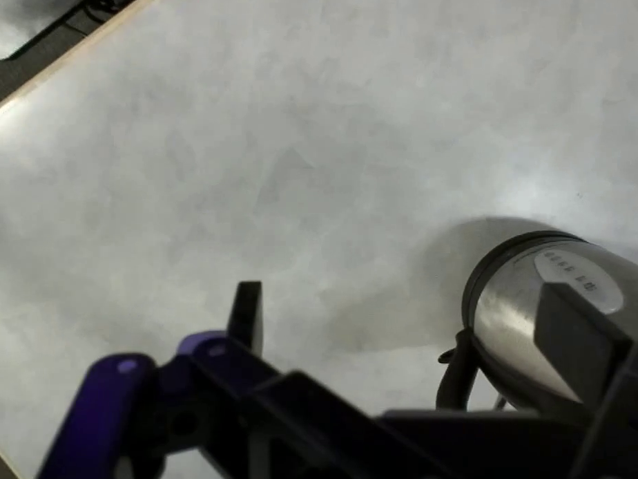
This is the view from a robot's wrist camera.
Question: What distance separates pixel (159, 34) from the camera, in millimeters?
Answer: 489 mm

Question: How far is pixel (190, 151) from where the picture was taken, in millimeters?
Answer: 513 mm

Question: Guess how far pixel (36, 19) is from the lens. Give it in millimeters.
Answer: 608 mm

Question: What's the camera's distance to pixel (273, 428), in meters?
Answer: 0.089 m

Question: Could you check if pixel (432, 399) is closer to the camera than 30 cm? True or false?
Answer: False

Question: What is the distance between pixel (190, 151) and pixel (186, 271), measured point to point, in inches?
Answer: 5.0 in

